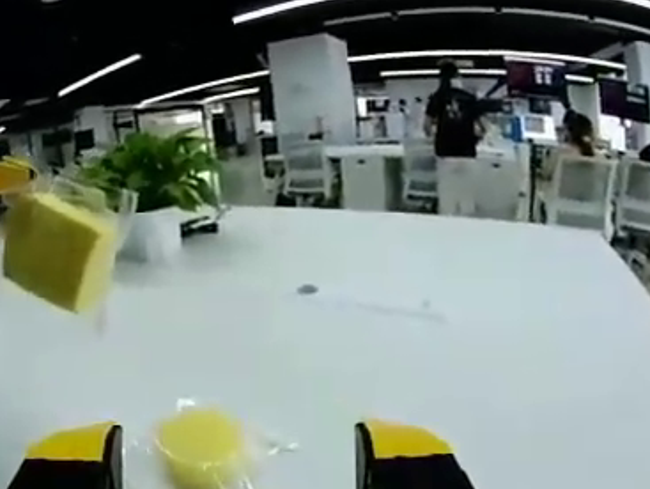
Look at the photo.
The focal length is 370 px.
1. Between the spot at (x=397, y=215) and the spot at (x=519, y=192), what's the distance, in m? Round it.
2.31 m
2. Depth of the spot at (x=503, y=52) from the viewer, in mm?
5206 mm
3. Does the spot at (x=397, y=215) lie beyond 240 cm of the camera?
No
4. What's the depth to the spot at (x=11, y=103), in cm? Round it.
399 cm
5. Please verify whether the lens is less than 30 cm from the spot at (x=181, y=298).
No
